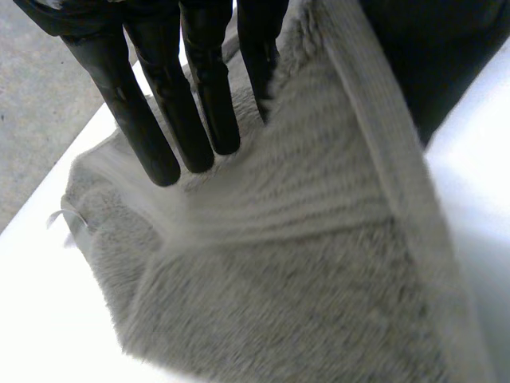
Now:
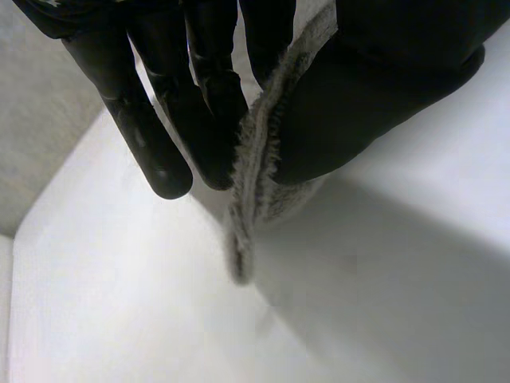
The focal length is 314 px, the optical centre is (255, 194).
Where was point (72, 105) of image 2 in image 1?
[3, 180]
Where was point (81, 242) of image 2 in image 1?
out of view
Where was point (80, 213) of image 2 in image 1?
out of view
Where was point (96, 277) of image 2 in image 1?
out of view
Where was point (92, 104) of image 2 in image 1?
[28, 177]
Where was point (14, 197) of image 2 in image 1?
out of view
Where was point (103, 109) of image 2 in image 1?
[42, 181]
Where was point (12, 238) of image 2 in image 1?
out of view
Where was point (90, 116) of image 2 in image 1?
[25, 190]
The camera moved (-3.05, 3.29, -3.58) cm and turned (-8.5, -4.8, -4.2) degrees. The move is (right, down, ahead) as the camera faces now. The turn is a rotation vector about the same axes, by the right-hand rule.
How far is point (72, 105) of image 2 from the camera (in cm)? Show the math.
In image 1: (3, 180)
Lens distortion: small
Without the rotation = (3, 180) rotated by (8.5, 4.8, 4.2) degrees = (42, 118)
Disparity in x = 42 - 72 = -30 px
Pixels from centre = 42 - 255 = -213 px
Depth = (focal length * move right - pixels from centre * move ahead) / disparity = (314 * (-3.05) - (-213) * (-3.58)) / (-30) = (-957.7 - 762.54) / (-30) = -1720.24 / (-30) = 57.3 cm
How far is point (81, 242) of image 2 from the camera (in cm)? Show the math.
In image 1: out of view, so can't triangulate
Depth by eye: about 37.0 cm
